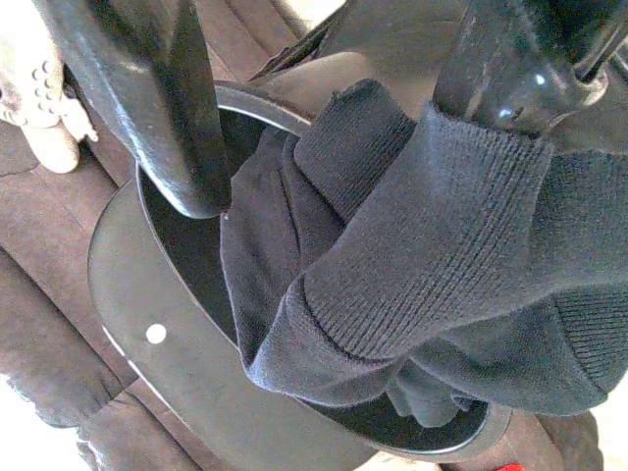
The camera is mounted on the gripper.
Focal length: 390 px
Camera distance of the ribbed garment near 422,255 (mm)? About 65 millimetres.
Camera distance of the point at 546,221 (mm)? About 66 millimetres.
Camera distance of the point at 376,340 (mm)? About 70 millimetres.
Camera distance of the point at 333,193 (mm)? About 110 millimetres.
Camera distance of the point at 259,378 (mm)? About 112 millimetres.
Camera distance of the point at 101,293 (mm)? About 417 millimetres.
